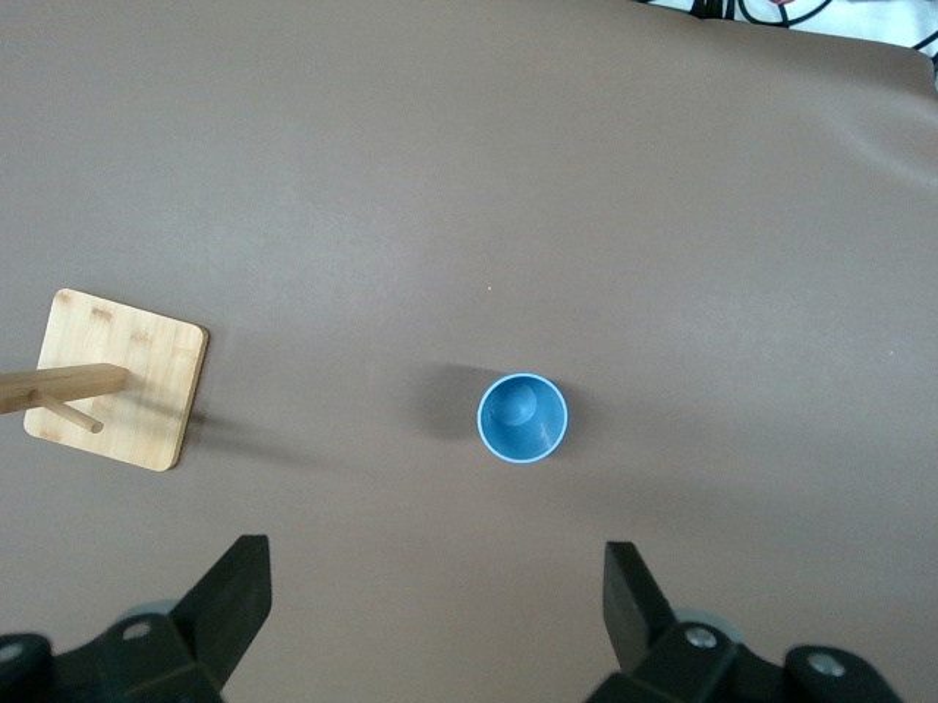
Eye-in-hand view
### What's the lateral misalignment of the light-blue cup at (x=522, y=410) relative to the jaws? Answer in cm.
Approximately 6.1 centimeters right.

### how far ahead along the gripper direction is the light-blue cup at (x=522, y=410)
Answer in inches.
Roughly 16.9 inches.

